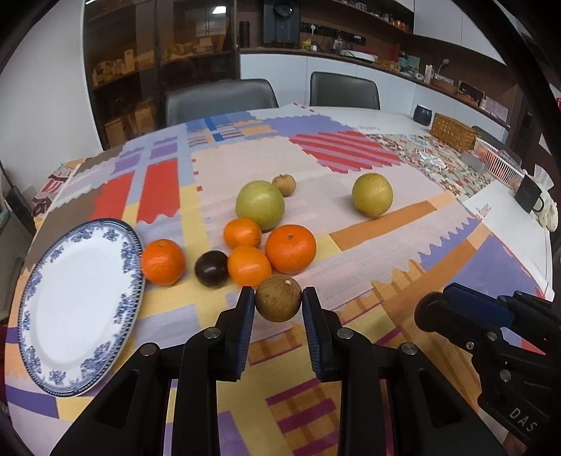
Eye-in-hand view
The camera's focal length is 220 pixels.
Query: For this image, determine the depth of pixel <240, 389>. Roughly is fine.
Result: Approx. 12 cm
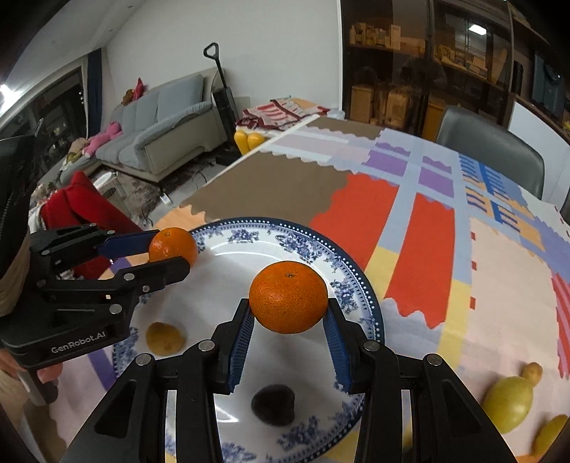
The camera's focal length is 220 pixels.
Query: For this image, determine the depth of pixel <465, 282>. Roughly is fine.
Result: Approx. 16 cm
